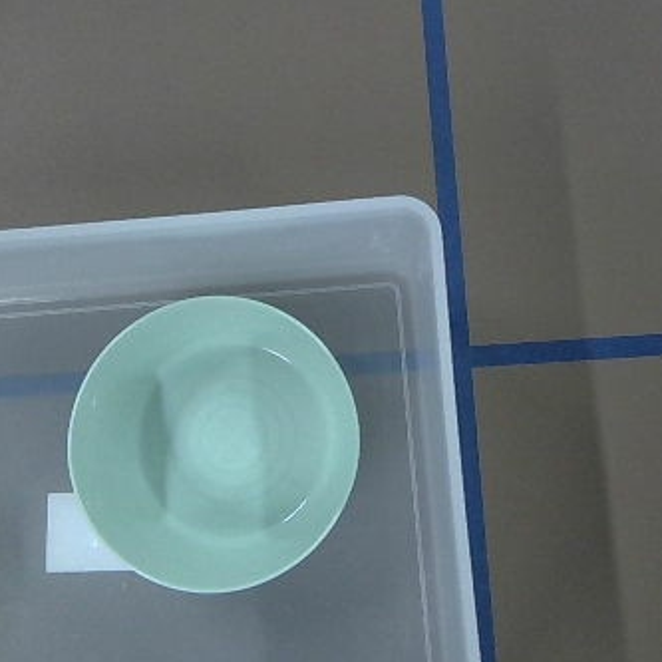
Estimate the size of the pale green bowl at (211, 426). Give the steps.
Real size ≈ 12.1 cm
Edge pixels: (150, 314), (279, 573)
Size in the image = √((279 - 150)² + (573 - 314)²) = 289 px
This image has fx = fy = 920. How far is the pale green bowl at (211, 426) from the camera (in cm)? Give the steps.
Depth = focal length × real size / size in the image = 920 × 12.1 / 289 = 38.5 cm
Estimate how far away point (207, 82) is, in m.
0.448
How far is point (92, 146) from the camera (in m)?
0.445
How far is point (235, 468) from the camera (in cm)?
41.8
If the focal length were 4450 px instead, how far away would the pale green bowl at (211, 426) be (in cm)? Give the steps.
Depth = focal length × real size / size in the image = 4450 × 12.1 / 289 = 186.3 cm
